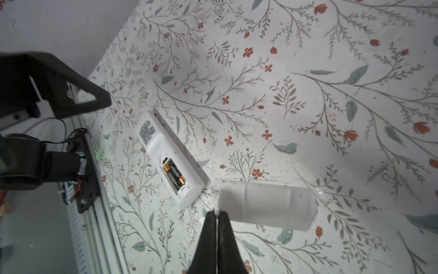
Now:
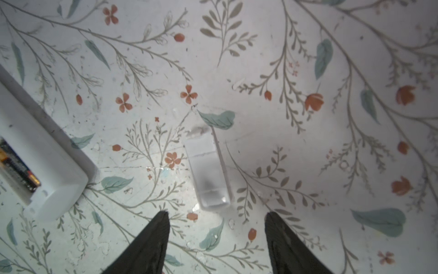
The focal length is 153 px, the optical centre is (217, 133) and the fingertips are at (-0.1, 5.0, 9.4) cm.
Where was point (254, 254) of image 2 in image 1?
[323, 250]
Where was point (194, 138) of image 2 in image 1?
[271, 160]
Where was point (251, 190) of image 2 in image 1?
[314, 195]
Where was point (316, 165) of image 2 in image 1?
[362, 177]
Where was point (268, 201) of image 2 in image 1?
[328, 203]
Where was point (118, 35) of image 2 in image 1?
[228, 108]
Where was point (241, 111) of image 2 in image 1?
[301, 142]
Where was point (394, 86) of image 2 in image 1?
[410, 123]
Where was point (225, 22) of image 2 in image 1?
[287, 97]
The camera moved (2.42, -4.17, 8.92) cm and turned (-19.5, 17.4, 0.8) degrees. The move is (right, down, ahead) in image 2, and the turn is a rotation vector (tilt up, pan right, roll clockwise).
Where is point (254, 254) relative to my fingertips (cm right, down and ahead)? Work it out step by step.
Same point in image 1: (323, 250)
Lens distortion: small
With the camera's turn undone = (323, 250) rotated by (19.5, -17.4, -0.8) degrees = (255, 173)
Disparity in y = 173 − 254 = -81 px
Pixels from centre = 173 − 133 = 40 px
Depth = (focal length × move down − pixels from centre × move ahead) / disparity = (153 × (-4.17) − 40 × 8.92) / (-81) = (-638.01 − 356.8) / (-81) = -994.81 / (-81) = 12.3 cm
Right of the camera ≈ 3.0 cm
Down from the camera ≈ 9.1 cm
From the fingertips = (right, down, depth) − fingertips = (3.0, 9.1, 12.3) − (-0.1, 5.0, 9.4) = (3.1, 4.1, 2.9) cm
Is that point where the fingertips would close? no
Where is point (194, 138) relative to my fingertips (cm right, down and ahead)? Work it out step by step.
Same point in image 1: (271, 160)
Lens distortion: small, but non-square pixels can throw off triangulation
Estimated depth ≈ 11.8 cm
Right of the camera = (x − centre x) × depth / focal length = (194 − 217) × 11.8 / 153 = -1.8 cm
Down from the camera = (y − centre y) × depth / focal length = (138 − 133) × 11.8 / 153 = 0.4 cm
From the fingertips = (right, down, depth) − fingertips = (-1.8, 0.4, 11.8) − (-0.1, 5.0, 9.4) = (-1.7, -4.6, 2.4) cm
Is that point where the fingertips would close? no
